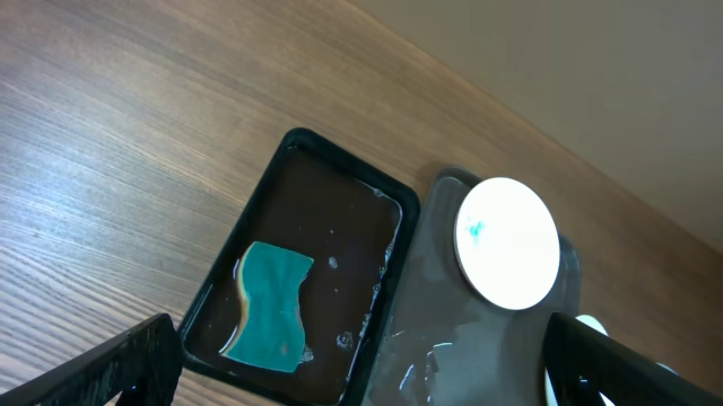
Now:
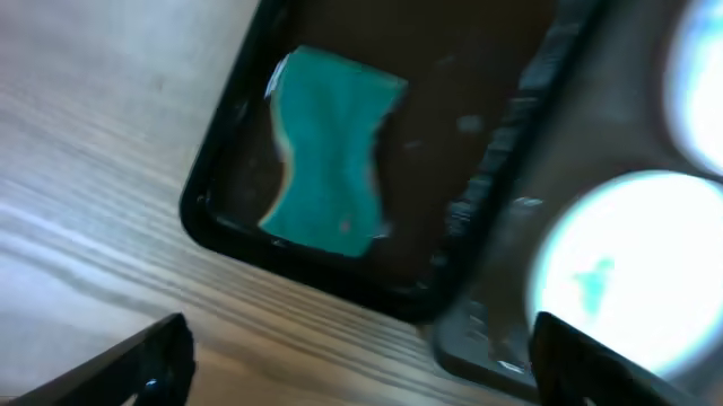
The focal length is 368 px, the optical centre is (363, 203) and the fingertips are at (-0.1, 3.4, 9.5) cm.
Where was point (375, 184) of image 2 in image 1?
[301, 321]
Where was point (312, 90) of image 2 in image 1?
[264, 263]
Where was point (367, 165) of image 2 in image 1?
[297, 307]
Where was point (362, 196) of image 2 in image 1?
[294, 328]
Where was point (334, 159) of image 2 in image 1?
[276, 304]
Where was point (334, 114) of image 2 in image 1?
[276, 277]
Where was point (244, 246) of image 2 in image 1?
[208, 370]
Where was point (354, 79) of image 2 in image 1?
[289, 255]
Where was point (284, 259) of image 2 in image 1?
[236, 381]
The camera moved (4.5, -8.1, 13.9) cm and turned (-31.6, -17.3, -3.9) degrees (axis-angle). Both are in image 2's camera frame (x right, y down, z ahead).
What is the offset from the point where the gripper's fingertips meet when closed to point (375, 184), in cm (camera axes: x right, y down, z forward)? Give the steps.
Match in image 1: (301, 321)
Lens distortion: small
Without the rotation = (301, 321) rotated by (31.6, 17.3, 3.9) degrees = (415, 110)
Shift in y = 110 − 184 = -74 px
Pixels from centre = 110 − 203 = -93 px
Depth = (focal length × move down − pixels from centre × move ahead) ÷ shift = (368 × (-8.1) − (-93) × 13.9) ÷ (-74) = (-2980.8 − (-1292.7)) ÷ (-74) = -1688.1 ÷ (-74) = 22.8 cm
Right of the camera = (x − centre x) × depth ÷ focal length = (375 − 363) × 22.8 ÷ 368 = 0.7 cm
Down from the camera = (y − centre y) × depth ÷ focal length = (184 − 203) × 22.8 ÷ 368 = -1.2 cm
Offset = (right, down, depth) − fingertips = (0.7, -1.2, 22.8) − (-0.1, 3.4, 9.5) = (0.8, -4.6, 13.3) cm
Would the fingertips close on that exact spot? no
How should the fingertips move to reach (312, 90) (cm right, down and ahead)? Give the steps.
Match in image 1: (264, 263)
Lens distortion: small
Without the rotation = (264, 263) rotated by (31.6, 17.3, 3.9) degrees = (381, 48)
Shift in x = 381 − 312 = 69 px
Pixels from centre = 381 − 363 = 18 px
Depth = (focal length × move right − pixels from centre × move ahead) ÷ shift = (368 × 4.5 − 18 × 13.9) ÷ 69 = (1656 − 250.2) ÷ 69 = 1405.8 ÷ 69 = 20.4 cm
Right of the camera = (x − centre x) × depth ÷ focal length = (312 − 363) × 20.4 ÷ 368 = -2.8 cm
Down from the camera = (y − centre y) × depth ÷ focal length = (90 − 203) × 20.4 ÷ 368 = -6.3 cm
Offset = (right, down, depth) − fingertips = (-2.8, -6.3, 20.4) − (-0.1, 3.4, 9.5) = (-2.7, -9.7, 10.9) cm
Would the fingertips close on that exact spot? no
